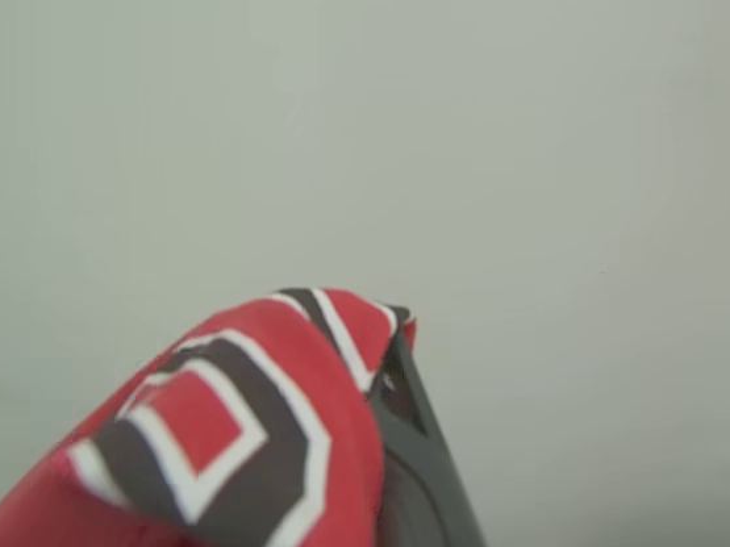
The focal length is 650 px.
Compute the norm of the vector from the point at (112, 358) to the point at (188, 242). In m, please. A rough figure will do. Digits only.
0.10
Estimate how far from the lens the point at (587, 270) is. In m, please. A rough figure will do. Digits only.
0.61
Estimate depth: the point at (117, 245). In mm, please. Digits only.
459
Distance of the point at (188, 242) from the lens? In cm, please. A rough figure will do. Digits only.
48
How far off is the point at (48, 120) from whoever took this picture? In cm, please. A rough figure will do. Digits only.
42
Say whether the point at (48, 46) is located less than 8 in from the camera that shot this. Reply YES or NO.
NO.
